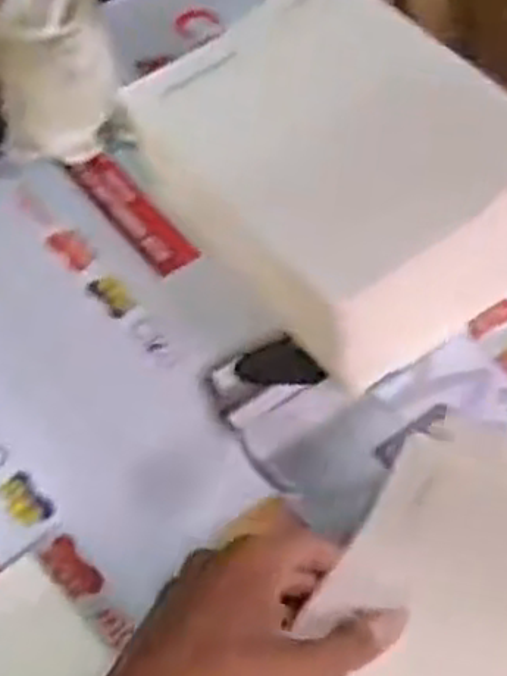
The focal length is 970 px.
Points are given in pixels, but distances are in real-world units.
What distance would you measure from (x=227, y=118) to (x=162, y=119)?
0.04 m

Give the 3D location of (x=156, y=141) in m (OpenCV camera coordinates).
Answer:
(-0.058, -0.118, 0.614)

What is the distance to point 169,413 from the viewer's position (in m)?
0.55

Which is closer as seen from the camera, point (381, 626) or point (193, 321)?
point (381, 626)

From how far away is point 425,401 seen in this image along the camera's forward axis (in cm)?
53.9

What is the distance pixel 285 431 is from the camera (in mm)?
538

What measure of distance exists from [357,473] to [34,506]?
175mm

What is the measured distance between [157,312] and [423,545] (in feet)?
0.77

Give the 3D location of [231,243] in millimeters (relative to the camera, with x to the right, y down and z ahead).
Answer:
(-13, -58, 613)

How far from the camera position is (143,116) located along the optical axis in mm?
611

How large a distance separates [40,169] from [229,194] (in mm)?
147

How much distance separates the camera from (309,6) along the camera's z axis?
0.59 m

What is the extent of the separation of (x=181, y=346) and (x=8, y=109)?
180 millimetres

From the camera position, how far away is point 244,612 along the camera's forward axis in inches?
13.88

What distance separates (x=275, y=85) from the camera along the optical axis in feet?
1.93

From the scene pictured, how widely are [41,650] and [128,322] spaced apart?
21.0 centimetres

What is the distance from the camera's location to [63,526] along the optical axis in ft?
1.71

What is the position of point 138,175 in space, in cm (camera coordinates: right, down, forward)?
(-7.1, -10.1, 63.6)

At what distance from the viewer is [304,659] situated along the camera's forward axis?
354mm
